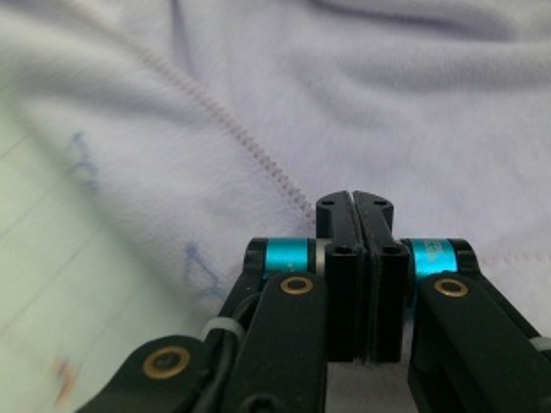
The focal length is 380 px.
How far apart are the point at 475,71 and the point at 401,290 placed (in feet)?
0.374

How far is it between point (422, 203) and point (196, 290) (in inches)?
2.86

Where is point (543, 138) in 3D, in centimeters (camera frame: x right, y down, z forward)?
(9.9, -2.5, 13.2)

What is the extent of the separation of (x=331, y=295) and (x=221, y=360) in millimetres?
28

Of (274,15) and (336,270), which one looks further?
(274,15)

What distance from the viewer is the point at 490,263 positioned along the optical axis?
104 mm

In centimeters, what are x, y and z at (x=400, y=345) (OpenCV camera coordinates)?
(2.6, 2.9, 7.7)

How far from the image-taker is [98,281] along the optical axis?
12.5 centimetres

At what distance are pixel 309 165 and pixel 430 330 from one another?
7.4 cm

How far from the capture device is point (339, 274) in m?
0.077

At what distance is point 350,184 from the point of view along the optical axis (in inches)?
4.88

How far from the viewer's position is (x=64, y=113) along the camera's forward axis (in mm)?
127

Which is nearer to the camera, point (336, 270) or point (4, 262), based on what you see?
point (336, 270)

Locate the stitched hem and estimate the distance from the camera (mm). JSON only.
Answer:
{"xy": [249, 145], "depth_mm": 120}

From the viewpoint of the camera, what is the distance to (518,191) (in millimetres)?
119

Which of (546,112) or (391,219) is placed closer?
(391,219)

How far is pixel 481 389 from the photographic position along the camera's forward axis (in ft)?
0.158

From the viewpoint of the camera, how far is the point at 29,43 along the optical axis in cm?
13.5
